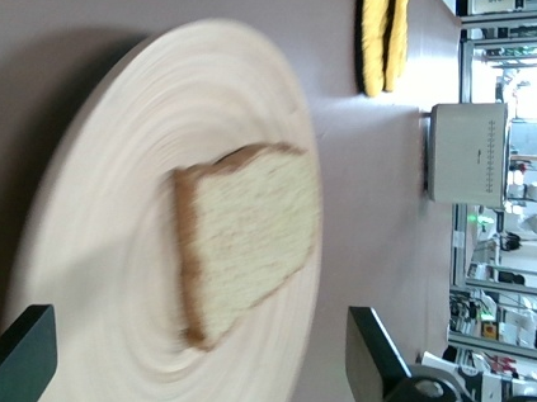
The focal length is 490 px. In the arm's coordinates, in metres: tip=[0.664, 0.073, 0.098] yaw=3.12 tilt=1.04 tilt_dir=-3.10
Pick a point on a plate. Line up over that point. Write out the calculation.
Plate: at (141, 159)
Spot straight below the gripper: (12, 290)
Offset right in the image ≈ 0.066 m
Offset up in the image ≈ 0.055 m
Image right, in the arm's axes = (cos(yaw), sin(yaw)) = (cos(3.12), sin(3.12)) = (-1.000, 0.022)
Image up, in the arm's axes = (-sin(yaw), cos(yaw)) = (-0.022, -1.000)
Move = offset right · image right + offset up · image up = 0.066 · (-1.000, 0.022) + 0.055 · (-0.022, -1.000) = (-0.067, -0.054) m
New position = tip + move = (0.664, 0.073) + (-0.067, -0.054) = (0.597, 0.019) m
Distance to move = √((-0.067)² + (-0.054)²) = 0.086 m
Already lined up (within 0.02 m)? 0.086 ≥ 0.02, so no
